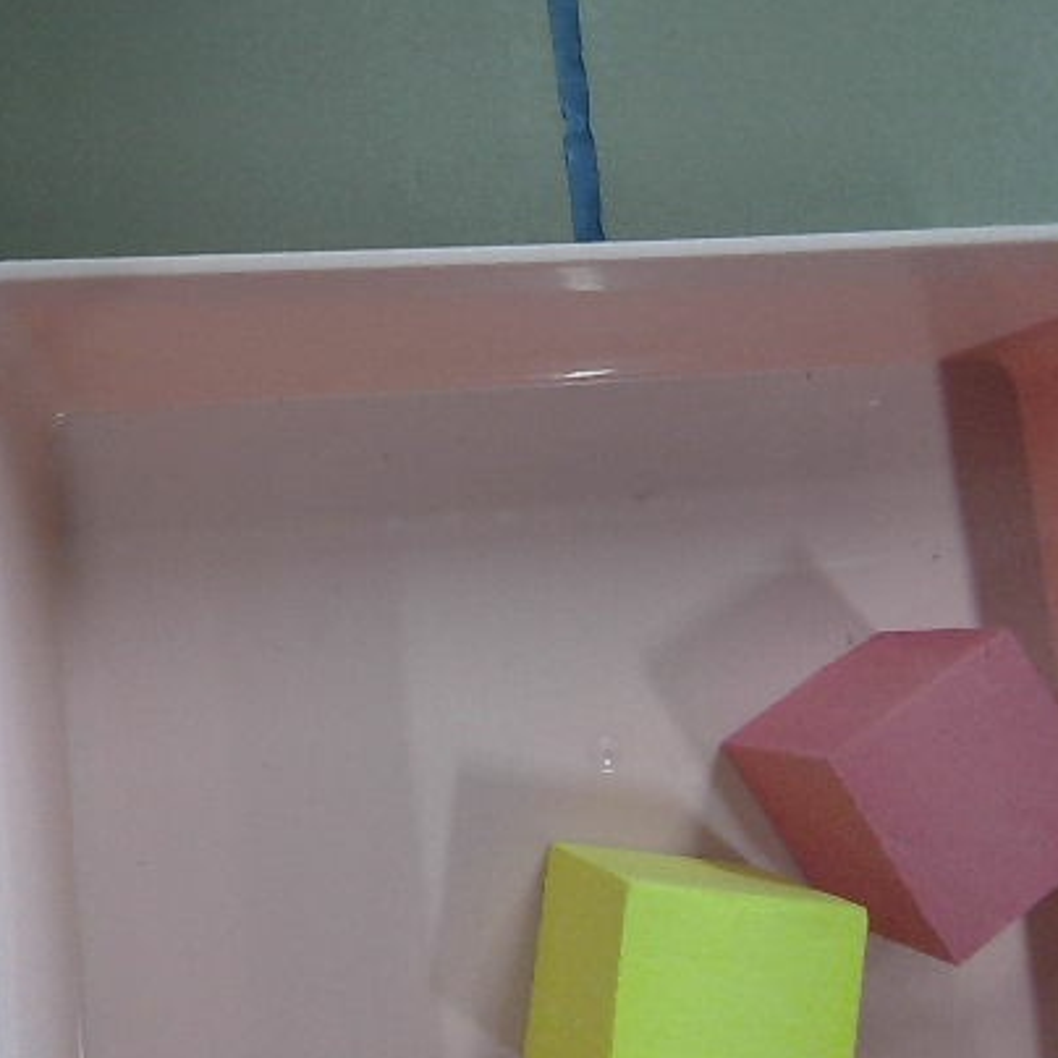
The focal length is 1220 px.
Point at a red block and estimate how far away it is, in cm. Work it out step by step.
Position in the image: (928, 784)
Edge pixels: (842, 658), (1019, 915)
Size in pixels = sqrt((1019 - 842)^2 + (915 - 658)^2) = 312 px
Real size: about 8.2 cm
Distance from the camera = focal length * real size / size in pixels = 1220 * 8.2 / 312 = 32.1 cm
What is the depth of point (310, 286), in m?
0.267
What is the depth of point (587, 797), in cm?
35.3
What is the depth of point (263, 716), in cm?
34.2
